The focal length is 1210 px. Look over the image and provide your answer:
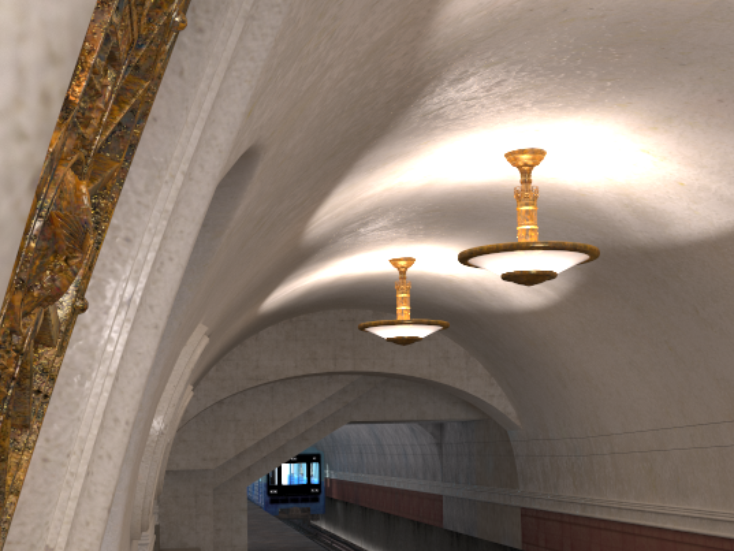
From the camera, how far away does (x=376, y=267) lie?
45.6 feet

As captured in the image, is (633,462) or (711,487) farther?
(633,462)

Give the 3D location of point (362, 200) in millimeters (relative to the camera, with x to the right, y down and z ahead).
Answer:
(-27, -550, 8983)

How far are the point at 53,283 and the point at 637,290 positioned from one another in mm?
10971

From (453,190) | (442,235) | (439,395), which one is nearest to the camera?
(453,190)

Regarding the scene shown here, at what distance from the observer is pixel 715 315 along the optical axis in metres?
10.5

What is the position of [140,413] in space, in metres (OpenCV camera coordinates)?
(-0.92, 0.56, 4.94)

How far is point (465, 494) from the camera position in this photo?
22.5 m

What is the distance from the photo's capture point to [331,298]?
16.5 metres

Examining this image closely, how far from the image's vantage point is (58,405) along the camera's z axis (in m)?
1.24

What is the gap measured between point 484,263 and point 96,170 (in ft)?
24.5

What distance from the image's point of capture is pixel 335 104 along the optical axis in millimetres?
4673

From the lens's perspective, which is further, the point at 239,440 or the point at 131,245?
the point at 239,440

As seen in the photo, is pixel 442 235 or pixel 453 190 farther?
pixel 442 235

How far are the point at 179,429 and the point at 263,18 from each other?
1741cm

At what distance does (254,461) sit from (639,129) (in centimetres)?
1237

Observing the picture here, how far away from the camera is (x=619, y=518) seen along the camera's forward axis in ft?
47.6

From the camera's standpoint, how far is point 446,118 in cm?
711

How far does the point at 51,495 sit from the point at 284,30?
1.51 meters

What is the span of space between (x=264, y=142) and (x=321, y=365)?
14.2 meters

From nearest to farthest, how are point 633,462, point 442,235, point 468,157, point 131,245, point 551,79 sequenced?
1. point 131,245
2. point 551,79
3. point 468,157
4. point 442,235
5. point 633,462

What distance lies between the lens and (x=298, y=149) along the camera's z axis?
4831 millimetres

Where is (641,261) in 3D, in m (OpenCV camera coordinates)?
(2.46, -0.12, 10.75)
